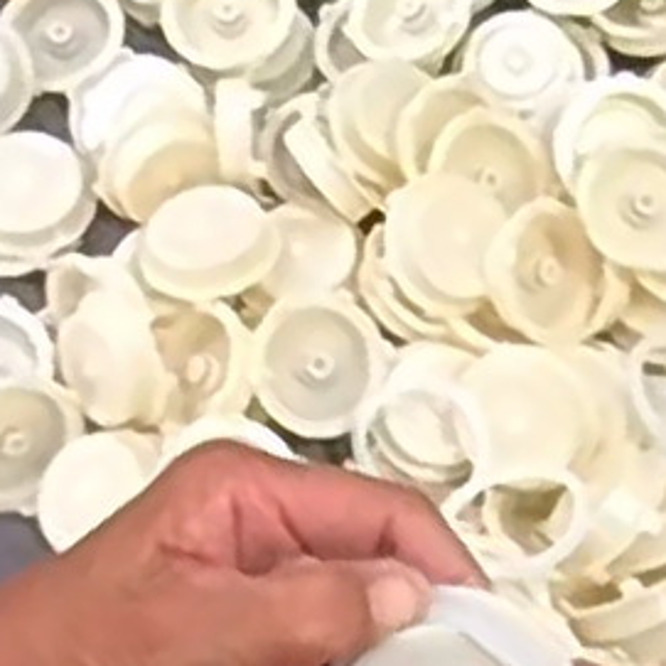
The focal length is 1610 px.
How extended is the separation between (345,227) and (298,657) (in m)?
0.361

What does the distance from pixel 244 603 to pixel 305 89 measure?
0.428 metres

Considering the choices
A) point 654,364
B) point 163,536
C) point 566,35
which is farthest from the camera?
point 566,35

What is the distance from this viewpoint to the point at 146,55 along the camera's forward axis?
2.419 ft

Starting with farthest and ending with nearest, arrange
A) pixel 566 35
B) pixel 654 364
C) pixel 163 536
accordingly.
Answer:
pixel 566 35, pixel 654 364, pixel 163 536

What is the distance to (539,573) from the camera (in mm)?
592

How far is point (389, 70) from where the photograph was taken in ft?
2.273

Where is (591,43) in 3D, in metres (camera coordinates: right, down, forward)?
(0.117, -0.131, 0.725)

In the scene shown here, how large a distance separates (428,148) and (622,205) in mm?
84

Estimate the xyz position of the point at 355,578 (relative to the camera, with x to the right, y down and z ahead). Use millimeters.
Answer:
(5, 53, 349)

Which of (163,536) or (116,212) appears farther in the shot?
(116,212)

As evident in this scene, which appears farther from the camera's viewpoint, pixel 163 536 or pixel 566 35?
pixel 566 35

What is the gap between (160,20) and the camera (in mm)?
732

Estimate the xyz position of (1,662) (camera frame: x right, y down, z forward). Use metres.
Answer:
(-0.073, 0.072, 0.359)

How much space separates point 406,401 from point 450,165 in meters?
0.108

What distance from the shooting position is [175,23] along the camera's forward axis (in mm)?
731

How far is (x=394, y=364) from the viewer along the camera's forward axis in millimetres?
666

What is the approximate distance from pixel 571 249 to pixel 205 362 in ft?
0.525

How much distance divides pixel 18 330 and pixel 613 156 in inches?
10.35

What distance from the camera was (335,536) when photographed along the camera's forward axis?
0.368 metres

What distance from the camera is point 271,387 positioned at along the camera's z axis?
2.159 ft

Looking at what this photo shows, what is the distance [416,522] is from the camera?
0.371 meters
